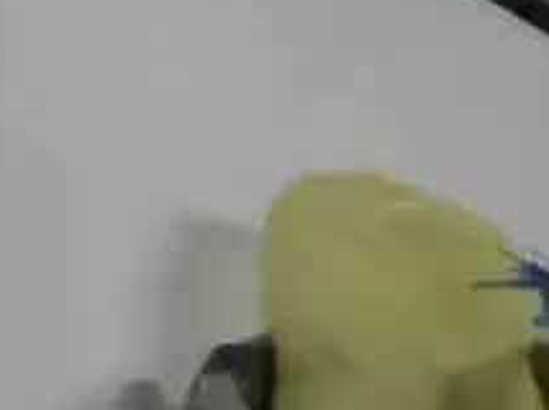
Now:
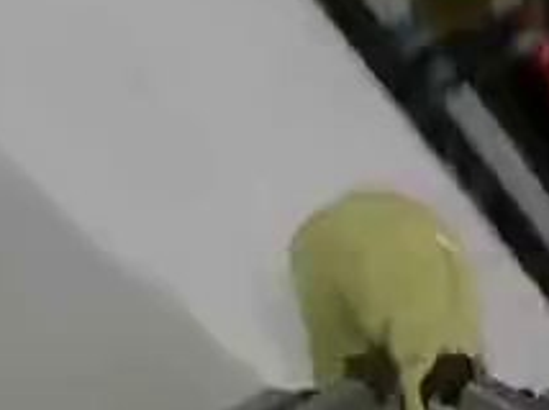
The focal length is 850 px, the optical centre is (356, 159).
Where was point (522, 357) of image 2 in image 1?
out of view
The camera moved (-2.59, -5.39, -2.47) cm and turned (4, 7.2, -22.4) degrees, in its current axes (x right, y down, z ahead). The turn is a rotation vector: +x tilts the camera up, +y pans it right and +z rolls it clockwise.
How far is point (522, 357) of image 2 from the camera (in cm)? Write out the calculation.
Match in image 1: out of view, so can't triangulate
Depth by eye ≈ 58.6 cm
